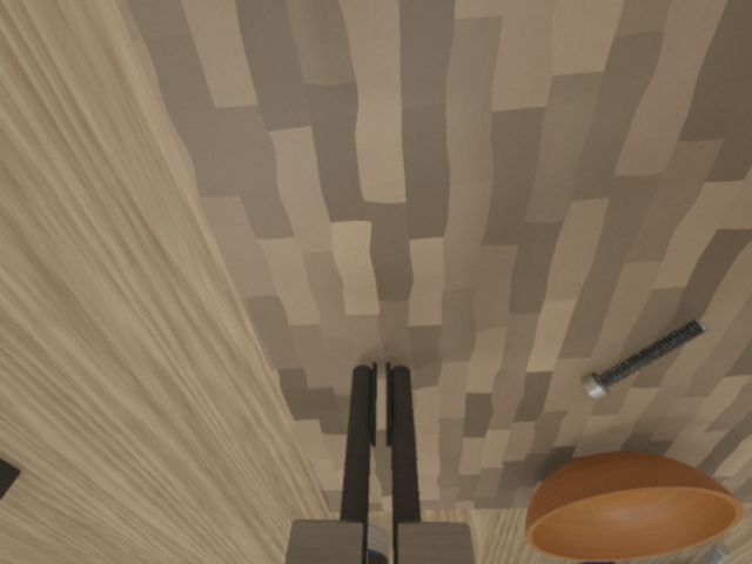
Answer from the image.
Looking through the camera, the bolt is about 14 centimetres away.
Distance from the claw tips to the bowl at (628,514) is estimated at 18 centimetres.
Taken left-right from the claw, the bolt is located 9 centimetres right.
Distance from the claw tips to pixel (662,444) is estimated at 15 centimetres.
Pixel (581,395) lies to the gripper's right.
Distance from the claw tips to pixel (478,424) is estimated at 6 centimetres.
